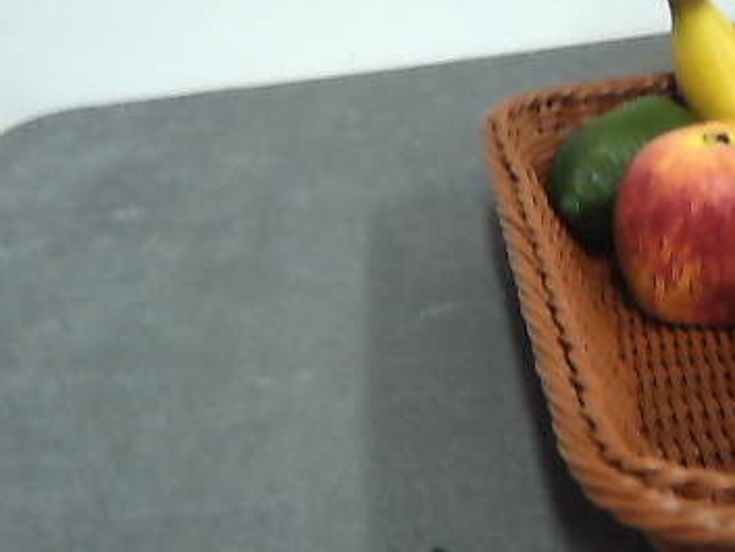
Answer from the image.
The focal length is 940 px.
Operator: What's the straight distance from the spot at pixel (623, 315) over to the spot at pixel (190, 3) in m?
Robot: Roughly 0.446 m in a straight line.
Operator: Of the two, the spot at pixel (644, 107) and the spot at pixel (475, 215), which one is farther back?
Robot: The spot at pixel (475, 215) is deeper.
Operator: Can you measure the spot at pixel (211, 105) to the spot at pixel (698, 276) in m?
Robot: Just about 0.454 m.
Operator: Please tell me the depth of the spot at pixel (698, 276) as seen from the camera. I need it in m.
Robot: That's 0.322 m.
Operator: how far away is the spot at pixel (211, 105) from the camera in this shot
I need it in m.
Robot: The camera is 0.697 m from the spot at pixel (211, 105).
Operator: What's the distance between the spot at pixel (644, 107) and the spot at pixel (475, 215) in m?
Robot: Around 0.111 m, point to point.
Operator: Estimate the camera's range to the spot at pixel (469, 523). I need it in m.
Robot: It's roughly 0.289 m from the lens.
